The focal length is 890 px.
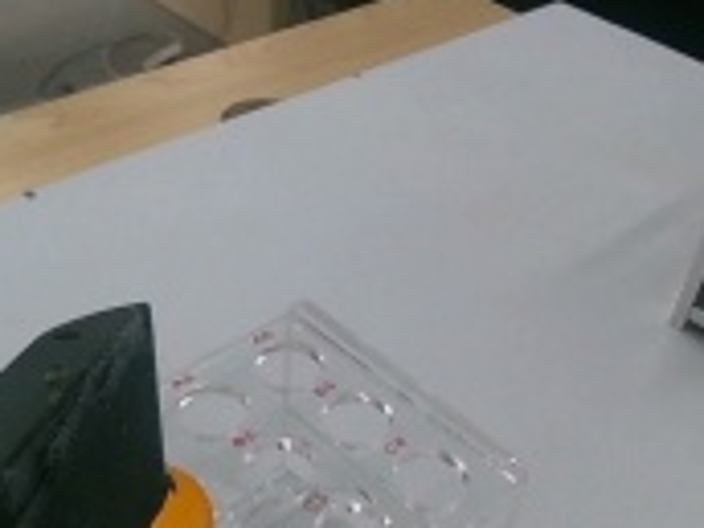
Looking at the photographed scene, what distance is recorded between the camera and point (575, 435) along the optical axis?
305mm

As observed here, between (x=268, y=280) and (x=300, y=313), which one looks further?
(x=268, y=280)

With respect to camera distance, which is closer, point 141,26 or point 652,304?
point 652,304

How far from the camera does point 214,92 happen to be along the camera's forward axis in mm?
531

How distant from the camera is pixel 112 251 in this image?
36.9 centimetres

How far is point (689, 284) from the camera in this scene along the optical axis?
13.51 inches

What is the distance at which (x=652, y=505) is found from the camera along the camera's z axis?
282 mm

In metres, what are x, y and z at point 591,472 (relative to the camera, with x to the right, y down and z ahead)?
(0.081, 0.071, 0.292)

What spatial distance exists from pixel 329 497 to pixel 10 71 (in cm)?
198.9

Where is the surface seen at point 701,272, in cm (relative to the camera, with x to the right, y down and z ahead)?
(13.4, 0.3, 33.6)

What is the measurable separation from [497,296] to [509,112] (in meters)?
0.16

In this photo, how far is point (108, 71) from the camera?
201.4 centimetres

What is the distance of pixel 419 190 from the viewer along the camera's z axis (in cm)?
42.3

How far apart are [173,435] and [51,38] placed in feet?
6.87

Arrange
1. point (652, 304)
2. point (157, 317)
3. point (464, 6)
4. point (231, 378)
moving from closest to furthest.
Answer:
point (231, 378), point (157, 317), point (652, 304), point (464, 6)

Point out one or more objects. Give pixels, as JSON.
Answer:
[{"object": "clear plastic rack", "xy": [366, 513]}]

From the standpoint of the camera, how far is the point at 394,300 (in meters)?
0.36

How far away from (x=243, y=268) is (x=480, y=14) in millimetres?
370
